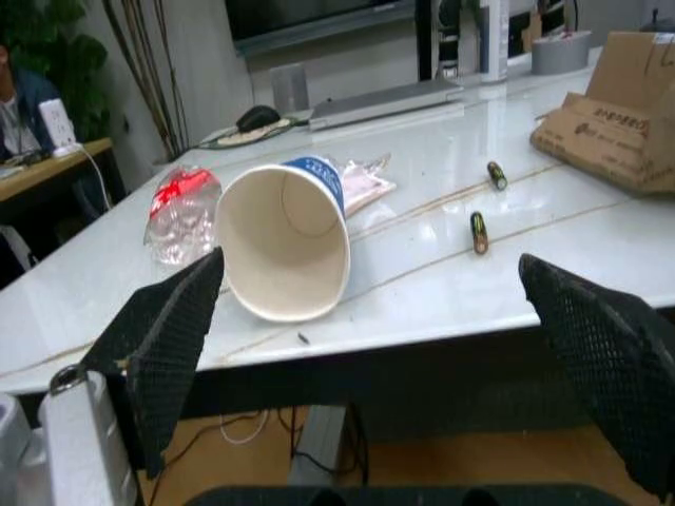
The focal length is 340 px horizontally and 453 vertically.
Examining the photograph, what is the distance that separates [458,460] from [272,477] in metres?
0.57

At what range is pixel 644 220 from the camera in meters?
0.25

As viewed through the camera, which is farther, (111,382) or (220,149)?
(220,149)

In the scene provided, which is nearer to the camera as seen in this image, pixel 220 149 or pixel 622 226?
pixel 622 226

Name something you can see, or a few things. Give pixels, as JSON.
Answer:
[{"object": "paper cup", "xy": [285, 237]}]

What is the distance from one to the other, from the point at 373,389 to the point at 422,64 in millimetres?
1669

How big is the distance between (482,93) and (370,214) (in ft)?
1.56

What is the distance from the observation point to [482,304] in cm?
22.0

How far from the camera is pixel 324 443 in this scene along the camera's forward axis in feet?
3.52

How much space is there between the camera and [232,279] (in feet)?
0.78

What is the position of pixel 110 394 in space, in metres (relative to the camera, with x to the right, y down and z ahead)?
(-0.047, 0.022, 0.071)

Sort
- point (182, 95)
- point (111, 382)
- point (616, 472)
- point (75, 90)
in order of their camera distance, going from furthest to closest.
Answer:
point (182, 95), point (75, 90), point (616, 472), point (111, 382)

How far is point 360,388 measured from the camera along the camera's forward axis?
22.7 centimetres

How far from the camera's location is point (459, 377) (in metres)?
0.22

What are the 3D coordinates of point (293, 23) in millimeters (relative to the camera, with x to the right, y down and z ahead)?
(-273, -1152, 2279)

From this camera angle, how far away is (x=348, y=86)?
2481 mm

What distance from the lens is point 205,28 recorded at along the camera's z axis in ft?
7.88

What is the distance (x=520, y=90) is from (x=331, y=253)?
0.56m
